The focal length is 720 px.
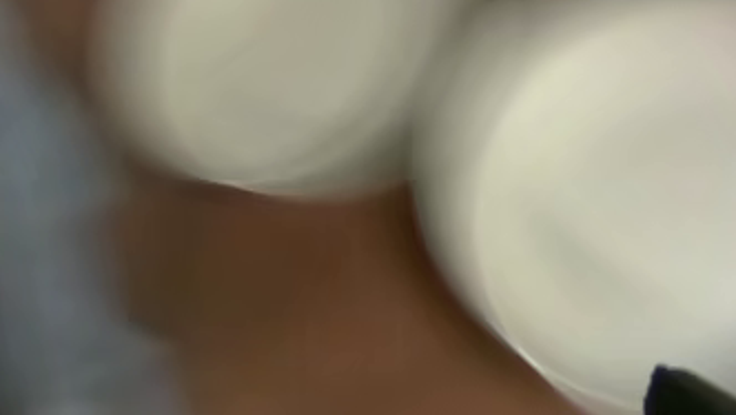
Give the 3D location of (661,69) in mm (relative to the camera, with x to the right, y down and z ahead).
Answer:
(153, -73, 399)

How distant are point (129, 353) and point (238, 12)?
23.5 centimetres

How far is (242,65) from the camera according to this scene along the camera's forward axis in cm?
46.4

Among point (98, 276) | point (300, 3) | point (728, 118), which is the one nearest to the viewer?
point (728, 118)

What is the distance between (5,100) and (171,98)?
10.8 centimetres

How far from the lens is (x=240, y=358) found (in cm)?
39.8

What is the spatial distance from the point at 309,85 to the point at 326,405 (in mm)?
191

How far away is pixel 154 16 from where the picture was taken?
0.496 m

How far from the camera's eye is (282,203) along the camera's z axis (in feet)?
1.394

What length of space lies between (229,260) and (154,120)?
11.8 centimetres

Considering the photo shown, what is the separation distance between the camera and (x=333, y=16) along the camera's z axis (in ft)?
1.511

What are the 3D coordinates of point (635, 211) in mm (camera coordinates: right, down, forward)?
(130, 1, 377)

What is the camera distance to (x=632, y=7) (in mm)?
415

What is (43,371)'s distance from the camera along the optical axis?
1.382 ft

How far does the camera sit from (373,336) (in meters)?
0.385

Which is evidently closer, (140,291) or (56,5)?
(140,291)

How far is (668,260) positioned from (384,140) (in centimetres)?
15.7

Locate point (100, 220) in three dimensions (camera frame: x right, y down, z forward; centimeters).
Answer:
(-17.3, 0.9, 45.1)

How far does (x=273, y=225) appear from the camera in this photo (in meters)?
0.422

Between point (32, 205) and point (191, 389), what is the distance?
0.591ft

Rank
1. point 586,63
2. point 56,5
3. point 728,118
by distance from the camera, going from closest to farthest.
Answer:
point 728,118
point 586,63
point 56,5
